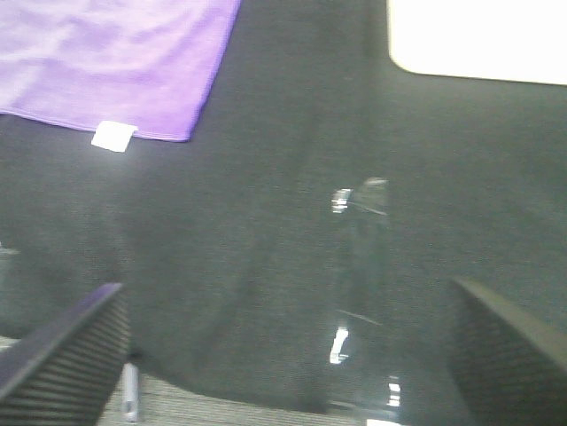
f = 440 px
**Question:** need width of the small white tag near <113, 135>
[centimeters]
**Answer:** About 3.5cm across.

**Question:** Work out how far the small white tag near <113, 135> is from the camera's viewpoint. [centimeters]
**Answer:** 41.9cm or so.

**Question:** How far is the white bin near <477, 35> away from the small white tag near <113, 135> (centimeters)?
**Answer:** Close to 41.1cm.

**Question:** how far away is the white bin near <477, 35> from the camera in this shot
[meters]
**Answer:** Roughly 0.509m.

